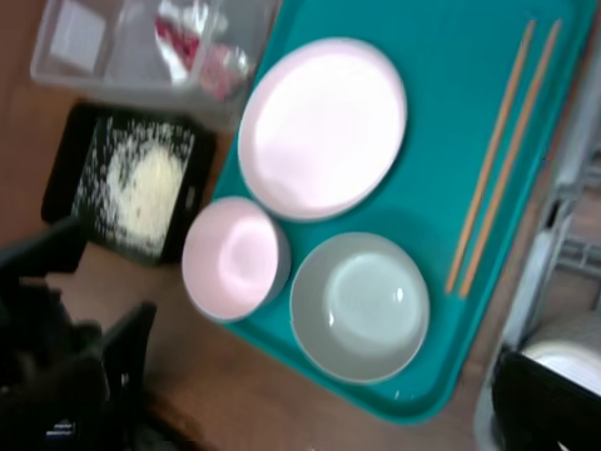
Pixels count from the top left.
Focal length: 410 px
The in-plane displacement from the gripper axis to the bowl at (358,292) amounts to 0.055 m right and 0.143 m down.
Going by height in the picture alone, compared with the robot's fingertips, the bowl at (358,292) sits higher.
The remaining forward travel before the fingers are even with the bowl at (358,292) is 0.246 m.
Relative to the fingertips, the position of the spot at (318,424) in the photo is lower.
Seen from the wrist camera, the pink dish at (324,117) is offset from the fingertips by 0.025 m right.
